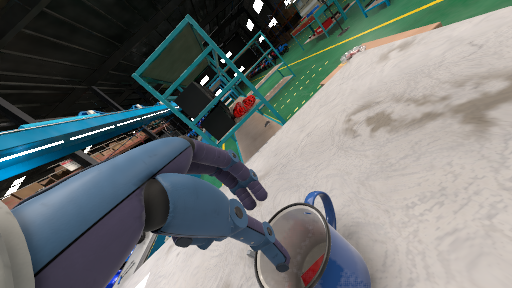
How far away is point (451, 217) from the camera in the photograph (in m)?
0.166

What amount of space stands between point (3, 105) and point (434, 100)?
11661mm

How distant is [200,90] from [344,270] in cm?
160.4

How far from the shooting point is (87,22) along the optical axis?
9.041 meters

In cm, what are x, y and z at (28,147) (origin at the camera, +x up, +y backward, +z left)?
(-4.4, -227.1, 284.8)

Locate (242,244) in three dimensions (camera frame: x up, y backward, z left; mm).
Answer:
(-194, -349, 26)

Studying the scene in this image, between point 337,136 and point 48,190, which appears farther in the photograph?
point 337,136

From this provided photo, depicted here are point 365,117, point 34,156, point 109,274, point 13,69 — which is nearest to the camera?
point 109,274

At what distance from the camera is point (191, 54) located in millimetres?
2105

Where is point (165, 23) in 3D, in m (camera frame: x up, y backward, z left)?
(9.494, -14.291, 7.131)

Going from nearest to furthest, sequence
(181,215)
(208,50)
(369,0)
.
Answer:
(181,215)
(208,50)
(369,0)

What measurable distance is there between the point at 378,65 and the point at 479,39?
0.176 metres

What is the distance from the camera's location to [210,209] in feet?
0.304

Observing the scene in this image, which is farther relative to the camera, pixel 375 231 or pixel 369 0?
pixel 369 0

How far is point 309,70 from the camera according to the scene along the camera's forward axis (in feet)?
14.453

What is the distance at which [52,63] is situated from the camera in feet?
31.381

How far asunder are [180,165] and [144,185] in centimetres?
2.9

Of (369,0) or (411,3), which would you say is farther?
(369,0)

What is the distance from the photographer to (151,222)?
74 mm

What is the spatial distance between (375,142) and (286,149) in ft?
0.754

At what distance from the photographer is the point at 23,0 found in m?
6.163

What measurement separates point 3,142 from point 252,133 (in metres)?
2.561

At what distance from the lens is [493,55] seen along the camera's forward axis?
24.7 centimetres
